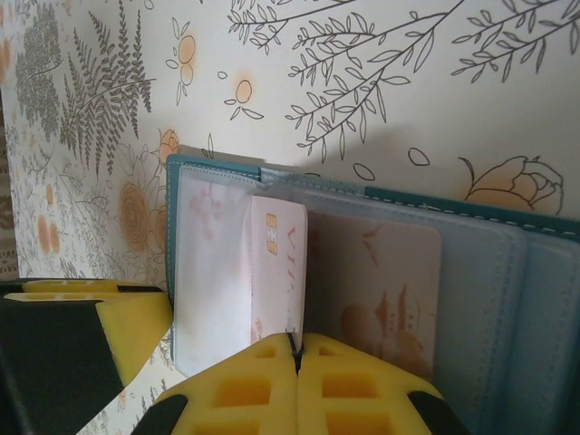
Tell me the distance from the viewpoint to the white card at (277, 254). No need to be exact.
10cm
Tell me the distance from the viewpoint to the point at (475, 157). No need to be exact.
8cm
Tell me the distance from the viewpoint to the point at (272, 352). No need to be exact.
8cm
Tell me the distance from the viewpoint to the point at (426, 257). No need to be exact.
8cm
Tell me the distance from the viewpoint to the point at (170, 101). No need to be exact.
16cm
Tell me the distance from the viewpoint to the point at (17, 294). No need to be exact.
14cm
